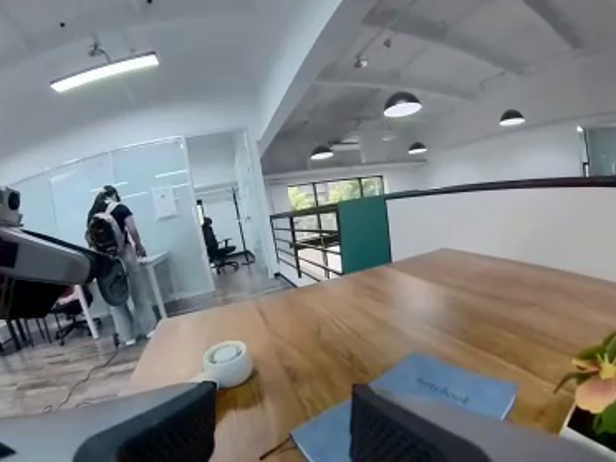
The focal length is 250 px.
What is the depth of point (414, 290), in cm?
56.2
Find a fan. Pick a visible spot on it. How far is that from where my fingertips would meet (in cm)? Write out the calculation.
Where the fingertips would meet: at (274, 379), depth: about 10.7 cm
Fan: at (226, 361), depth: about 33.6 cm
Ahead = object depth - fingertip depth = 33.6 - 10.7 = 22.9 cm
Right of the fingertips: about -8.4 cm
Down from the fingertips: about 8.9 cm
Total distance = sqrt(ahead^2 + right^2 + down^2) = sqrt(22.9^2 + (-8.4)^2 + 8.9^2) = 26.0 cm
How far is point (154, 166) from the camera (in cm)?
325.7
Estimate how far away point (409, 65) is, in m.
3.841
